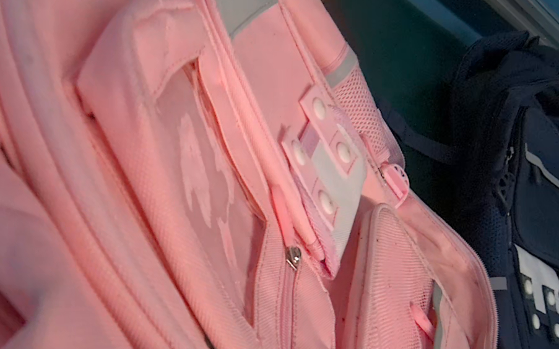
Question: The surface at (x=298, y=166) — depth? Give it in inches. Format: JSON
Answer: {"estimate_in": 7.5}

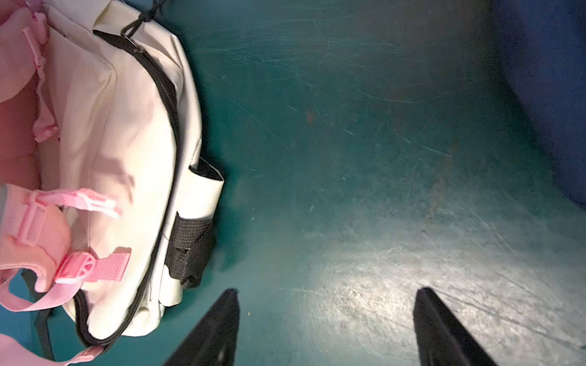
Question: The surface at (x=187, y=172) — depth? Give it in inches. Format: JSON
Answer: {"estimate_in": 9.9}

